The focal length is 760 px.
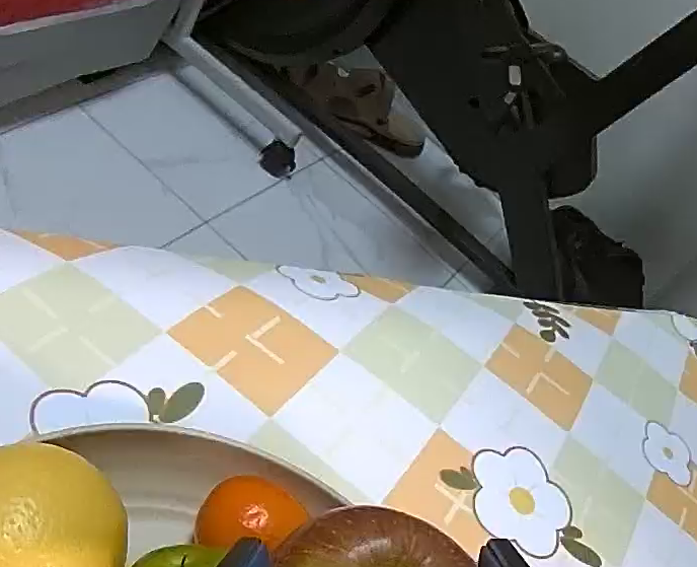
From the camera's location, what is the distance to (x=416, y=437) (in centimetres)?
30.6

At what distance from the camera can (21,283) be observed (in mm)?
272

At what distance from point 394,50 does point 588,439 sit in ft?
3.039

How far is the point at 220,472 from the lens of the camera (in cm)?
23.2

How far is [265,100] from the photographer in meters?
1.189

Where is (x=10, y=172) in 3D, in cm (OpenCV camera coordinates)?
(-46.2, -16.2, 96.2)

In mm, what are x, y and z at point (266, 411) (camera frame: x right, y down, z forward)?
(-31, 48, 283)

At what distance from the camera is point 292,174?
1202 millimetres

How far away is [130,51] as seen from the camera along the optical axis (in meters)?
1.123

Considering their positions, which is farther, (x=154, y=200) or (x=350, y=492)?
(x=154, y=200)

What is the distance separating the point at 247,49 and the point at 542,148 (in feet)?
1.702

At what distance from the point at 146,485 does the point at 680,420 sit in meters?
0.308

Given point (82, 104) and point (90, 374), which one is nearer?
point (90, 374)

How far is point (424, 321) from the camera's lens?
0.360 meters

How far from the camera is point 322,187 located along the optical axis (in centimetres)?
121.5

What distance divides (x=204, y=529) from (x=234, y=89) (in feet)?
3.471

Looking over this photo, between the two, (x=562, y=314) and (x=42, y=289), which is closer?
(x=42, y=289)

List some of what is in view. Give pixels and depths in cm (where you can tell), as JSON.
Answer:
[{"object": "mandarin", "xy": [251, 507], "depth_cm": 21.2}, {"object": "yellow citrus", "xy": [20, 532], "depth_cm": 15.8}, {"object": "exercise bike", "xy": [490, 25], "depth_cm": 92.2}, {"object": "green apple", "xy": [173, 566]}]
